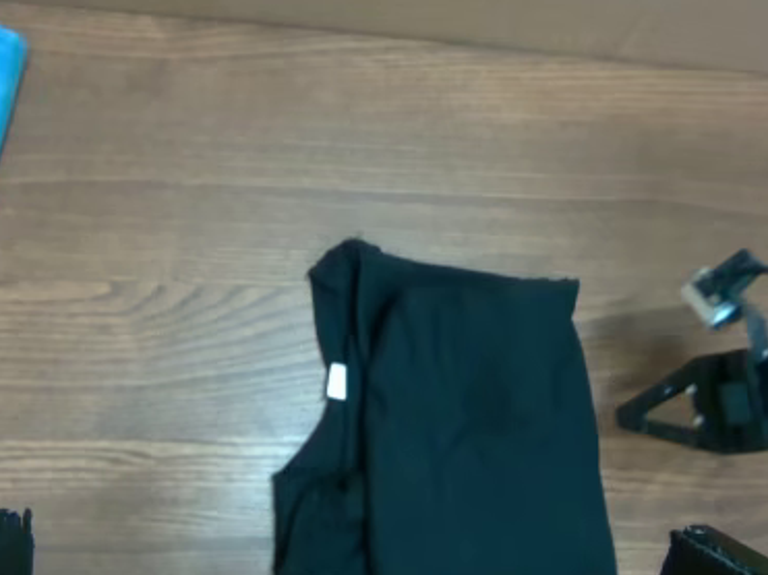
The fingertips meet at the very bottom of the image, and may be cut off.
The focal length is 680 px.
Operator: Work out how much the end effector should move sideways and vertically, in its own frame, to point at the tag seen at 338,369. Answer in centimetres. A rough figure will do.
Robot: left by 1 cm, then down by 20 cm
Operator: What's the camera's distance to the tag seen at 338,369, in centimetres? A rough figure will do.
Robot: 53 cm
